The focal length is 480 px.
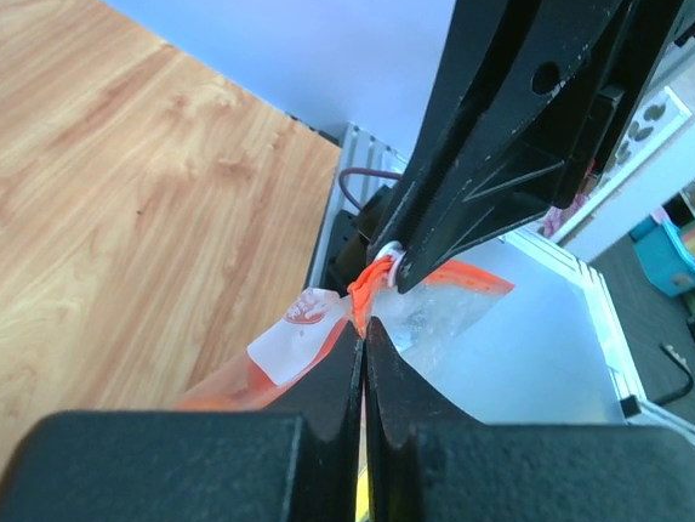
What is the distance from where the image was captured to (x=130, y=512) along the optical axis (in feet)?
0.095

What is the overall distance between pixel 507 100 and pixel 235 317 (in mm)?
331

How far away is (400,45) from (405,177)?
55.1 centimetres

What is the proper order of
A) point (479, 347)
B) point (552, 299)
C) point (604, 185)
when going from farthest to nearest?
point (604, 185), point (552, 299), point (479, 347)

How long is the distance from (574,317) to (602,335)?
6.6cm

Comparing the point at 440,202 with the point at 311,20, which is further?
the point at 311,20

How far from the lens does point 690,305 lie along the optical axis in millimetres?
3486

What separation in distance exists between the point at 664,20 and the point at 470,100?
0.061 meters

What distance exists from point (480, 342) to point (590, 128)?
0.448m

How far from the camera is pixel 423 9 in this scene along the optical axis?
0.603 metres

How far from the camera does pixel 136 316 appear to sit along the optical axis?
374 millimetres

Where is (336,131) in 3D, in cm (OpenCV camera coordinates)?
(-1.6, -20.1, 74.0)

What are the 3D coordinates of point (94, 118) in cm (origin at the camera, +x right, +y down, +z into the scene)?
(-24.6, -13.9, 46.9)

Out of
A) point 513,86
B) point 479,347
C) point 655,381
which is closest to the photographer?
point 513,86

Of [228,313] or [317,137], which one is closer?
[228,313]

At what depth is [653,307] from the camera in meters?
3.167

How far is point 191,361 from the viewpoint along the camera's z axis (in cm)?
37.5

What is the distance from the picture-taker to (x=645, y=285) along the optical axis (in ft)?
10.952

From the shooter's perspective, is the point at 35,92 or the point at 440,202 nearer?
the point at 440,202

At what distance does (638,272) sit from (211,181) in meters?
3.726

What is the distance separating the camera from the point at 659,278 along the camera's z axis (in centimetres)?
342.5

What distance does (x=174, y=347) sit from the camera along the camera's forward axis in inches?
14.76

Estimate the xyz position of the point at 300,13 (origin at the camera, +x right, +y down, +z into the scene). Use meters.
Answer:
(-0.061, -0.320, 0.616)
